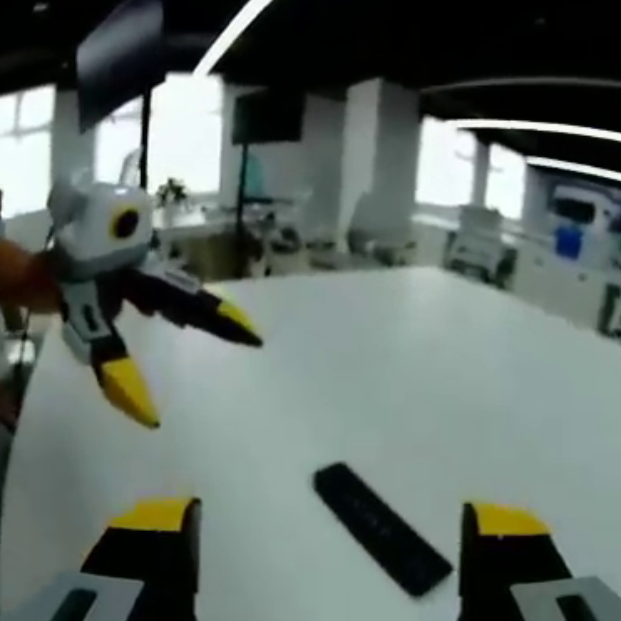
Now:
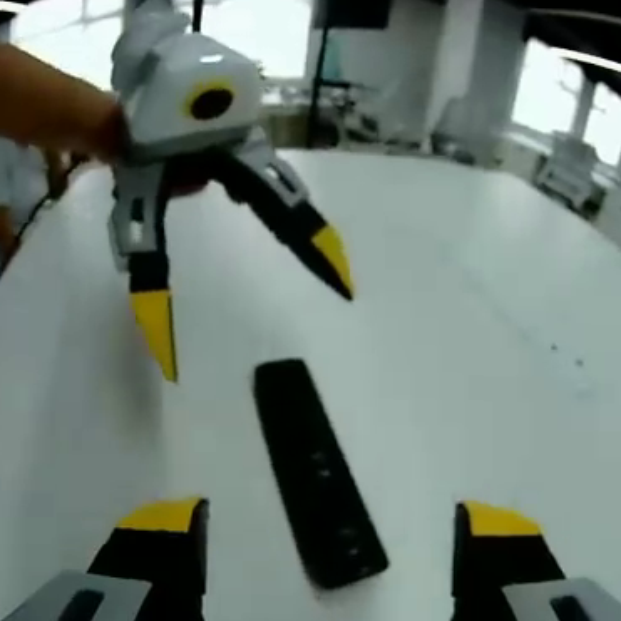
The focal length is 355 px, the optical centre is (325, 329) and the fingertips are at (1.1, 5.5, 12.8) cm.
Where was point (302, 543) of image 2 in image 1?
[385, 566]
